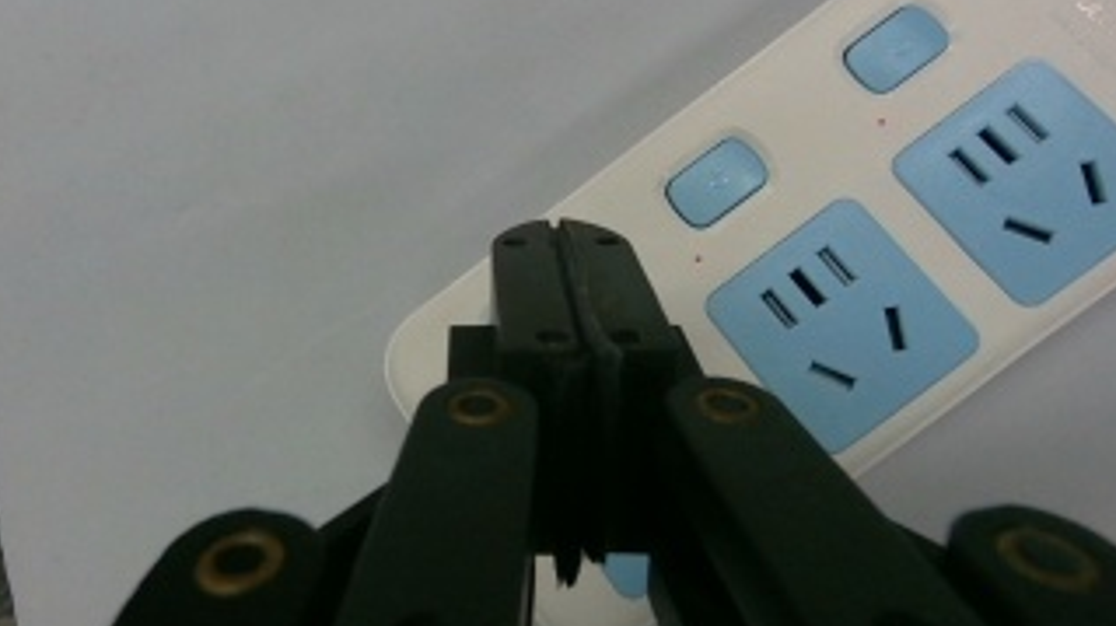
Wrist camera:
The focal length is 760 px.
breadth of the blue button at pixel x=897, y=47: 11 mm
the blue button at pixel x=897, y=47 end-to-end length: 17 mm
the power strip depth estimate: 135 mm
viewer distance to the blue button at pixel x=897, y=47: 141 mm
